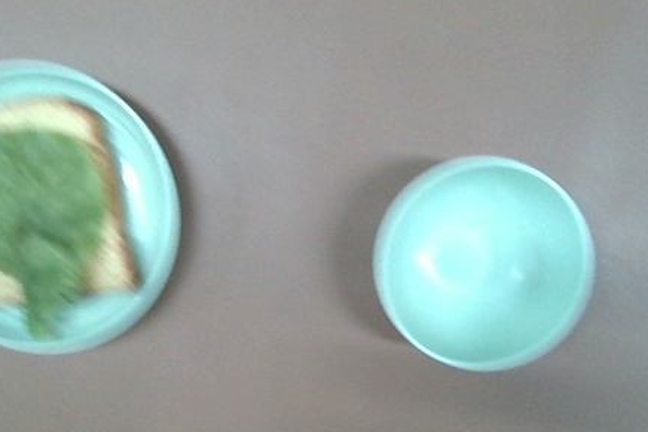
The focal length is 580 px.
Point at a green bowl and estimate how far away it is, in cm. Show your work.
Position in the image: (483, 256)
Opposite edges: (436, 358), (531, 168)
Size in the image = √((531 - 436)² + (358 - 168)²) = 212 px
Real size ≈ 13.4 cm
Distance = focal length · real size / size in the image = 580 · 13.4 / 212 = 36.7 cm
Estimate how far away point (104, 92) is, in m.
0.39
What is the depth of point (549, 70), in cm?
39.9
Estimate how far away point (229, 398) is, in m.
0.44
